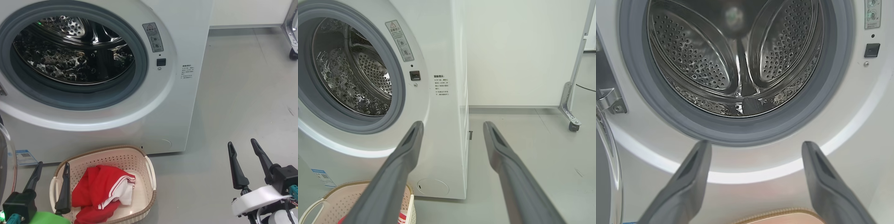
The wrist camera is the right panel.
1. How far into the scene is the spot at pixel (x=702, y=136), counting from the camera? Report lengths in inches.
14.9 in.
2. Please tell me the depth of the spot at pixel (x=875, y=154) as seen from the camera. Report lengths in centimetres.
40.5 cm.
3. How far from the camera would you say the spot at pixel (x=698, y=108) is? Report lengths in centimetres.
40.3 cm.
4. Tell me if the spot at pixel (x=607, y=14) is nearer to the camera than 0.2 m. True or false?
False.
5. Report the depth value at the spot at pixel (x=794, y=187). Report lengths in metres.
0.435 m.
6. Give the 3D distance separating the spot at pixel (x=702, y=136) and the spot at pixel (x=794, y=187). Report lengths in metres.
0.204 m.
